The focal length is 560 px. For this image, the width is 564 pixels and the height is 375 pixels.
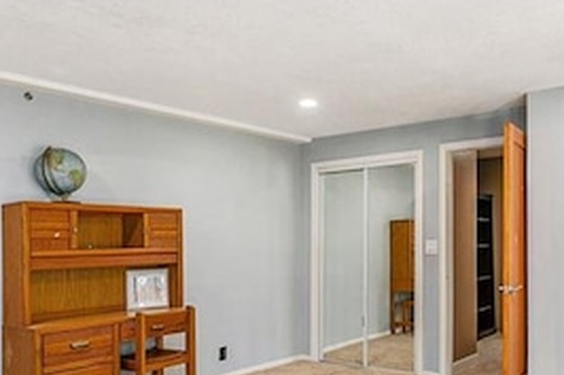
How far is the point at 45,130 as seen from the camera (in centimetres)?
419

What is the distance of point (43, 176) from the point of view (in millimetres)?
4029

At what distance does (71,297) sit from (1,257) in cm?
51

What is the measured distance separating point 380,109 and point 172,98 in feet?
5.24

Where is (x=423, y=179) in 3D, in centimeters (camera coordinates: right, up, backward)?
(132, 7, -497)

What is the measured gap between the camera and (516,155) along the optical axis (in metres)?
3.71

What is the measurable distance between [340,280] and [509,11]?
12.0ft

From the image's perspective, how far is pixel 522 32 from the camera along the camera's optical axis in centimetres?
279

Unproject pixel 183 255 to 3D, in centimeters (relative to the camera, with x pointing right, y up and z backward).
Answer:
(-74, -57, -461)

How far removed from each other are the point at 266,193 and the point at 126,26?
279 cm

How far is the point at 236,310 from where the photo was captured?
5.22 m

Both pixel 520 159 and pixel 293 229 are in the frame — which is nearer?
pixel 520 159

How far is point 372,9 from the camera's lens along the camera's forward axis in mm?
2626

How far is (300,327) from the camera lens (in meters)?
5.76

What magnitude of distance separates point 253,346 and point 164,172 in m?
1.84

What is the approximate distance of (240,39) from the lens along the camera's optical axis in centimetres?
310

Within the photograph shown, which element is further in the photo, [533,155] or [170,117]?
[170,117]

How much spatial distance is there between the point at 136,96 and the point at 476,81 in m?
2.44

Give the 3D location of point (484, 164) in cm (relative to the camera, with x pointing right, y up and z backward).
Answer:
(276, 31, -718)

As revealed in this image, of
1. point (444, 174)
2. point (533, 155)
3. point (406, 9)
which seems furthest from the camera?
point (444, 174)

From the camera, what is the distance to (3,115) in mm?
4024

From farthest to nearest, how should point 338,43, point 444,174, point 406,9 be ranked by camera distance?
1. point 444,174
2. point 338,43
3. point 406,9

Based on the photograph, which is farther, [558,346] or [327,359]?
[327,359]
